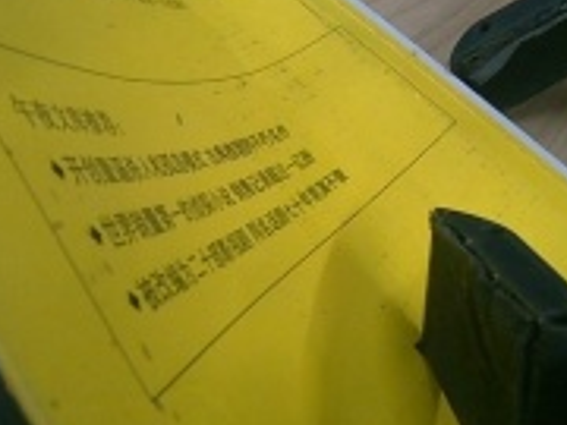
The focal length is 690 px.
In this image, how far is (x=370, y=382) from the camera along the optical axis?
0.096 metres

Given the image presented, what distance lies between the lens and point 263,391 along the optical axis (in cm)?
8.3

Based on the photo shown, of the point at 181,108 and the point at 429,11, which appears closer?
the point at 181,108

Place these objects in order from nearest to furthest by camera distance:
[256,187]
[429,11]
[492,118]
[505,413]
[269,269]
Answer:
[505,413] < [269,269] < [256,187] < [492,118] < [429,11]

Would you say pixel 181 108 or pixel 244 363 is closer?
pixel 244 363

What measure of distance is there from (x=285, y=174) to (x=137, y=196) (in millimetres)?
47

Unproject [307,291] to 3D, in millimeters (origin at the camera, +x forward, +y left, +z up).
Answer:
(98, -3, -11)

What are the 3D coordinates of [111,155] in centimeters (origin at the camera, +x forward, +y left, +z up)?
(8.5, 2.2, 0.7)

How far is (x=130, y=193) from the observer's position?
84 mm

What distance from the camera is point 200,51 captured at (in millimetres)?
132

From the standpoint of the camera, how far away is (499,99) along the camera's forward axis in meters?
0.180

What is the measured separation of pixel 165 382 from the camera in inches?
2.83

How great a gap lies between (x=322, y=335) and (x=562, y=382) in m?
0.033

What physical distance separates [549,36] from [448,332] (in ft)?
0.340

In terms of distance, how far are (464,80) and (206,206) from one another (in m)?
0.107

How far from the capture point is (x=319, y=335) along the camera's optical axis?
9.6 centimetres

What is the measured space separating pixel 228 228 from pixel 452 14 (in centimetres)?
13.3

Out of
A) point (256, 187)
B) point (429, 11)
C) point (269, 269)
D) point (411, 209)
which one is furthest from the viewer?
point (429, 11)

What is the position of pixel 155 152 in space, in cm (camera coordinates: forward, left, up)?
(9.2, 1.7, 0.8)

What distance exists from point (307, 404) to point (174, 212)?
1.18 inches

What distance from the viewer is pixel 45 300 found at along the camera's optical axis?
0.215 ft

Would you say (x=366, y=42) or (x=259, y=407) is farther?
(x=366, y=42)

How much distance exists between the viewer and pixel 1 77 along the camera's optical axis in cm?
7.8
